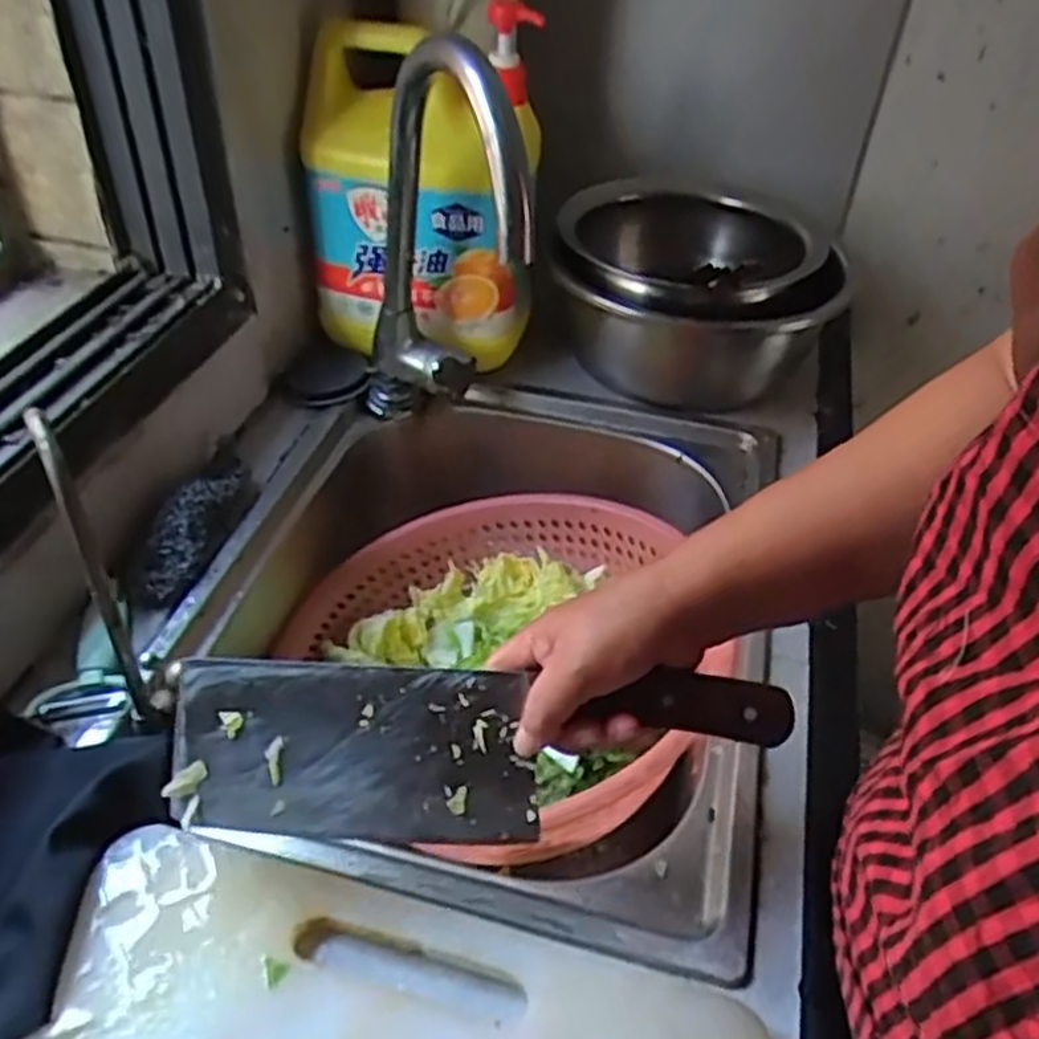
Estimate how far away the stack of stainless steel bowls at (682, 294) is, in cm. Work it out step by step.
Endpoints: (557, 290), (852, 290)
Actual span: about 28.5 cm
Span in pixels = 852 - 557 = 295 px
Focal length: about 900 px
Distance from the camera = focal length * actual span / span in pixels = 900 * 28.5 / 295 = 86.9 cm
